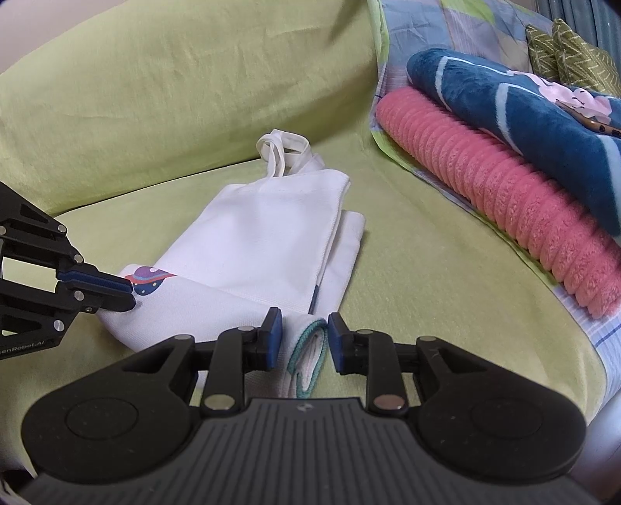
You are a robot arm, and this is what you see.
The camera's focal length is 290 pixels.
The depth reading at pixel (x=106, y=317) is 6.9 inches.
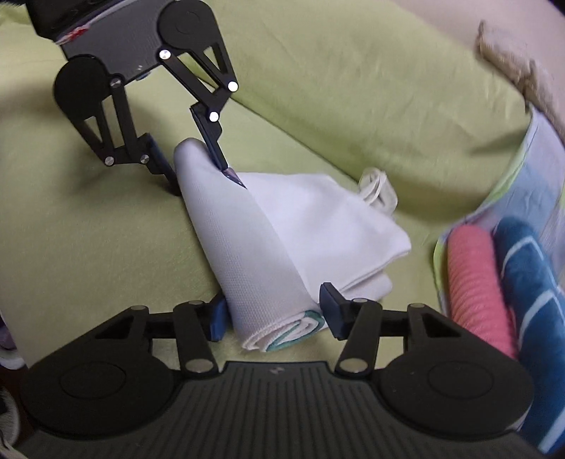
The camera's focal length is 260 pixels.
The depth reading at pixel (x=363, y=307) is 3.5 inches.
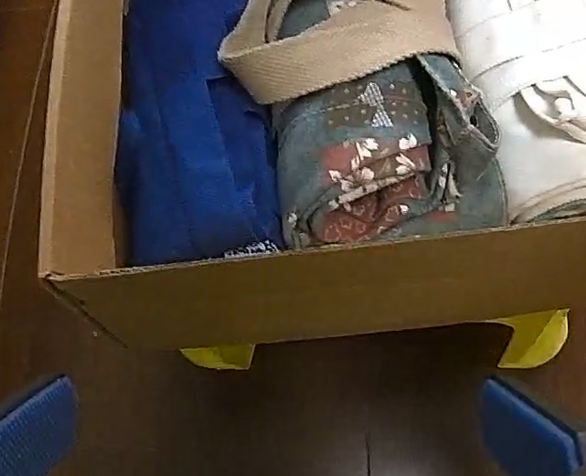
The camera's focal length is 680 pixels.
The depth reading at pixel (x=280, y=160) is 11.8 inches.
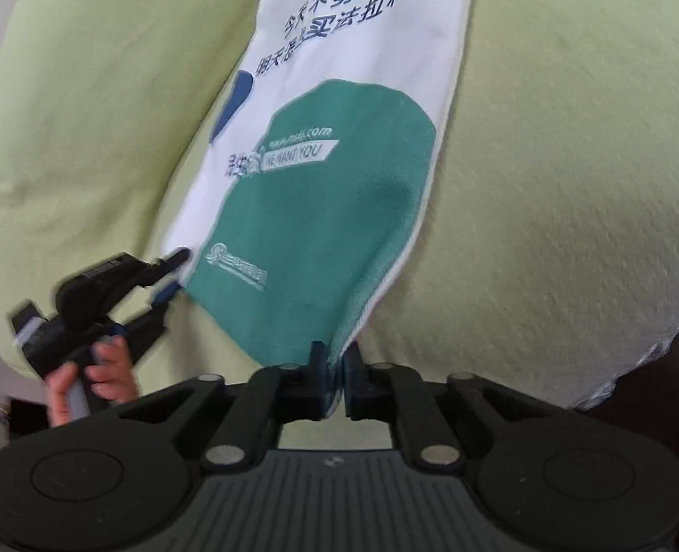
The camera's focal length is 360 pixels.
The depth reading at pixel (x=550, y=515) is 1.6 inches.
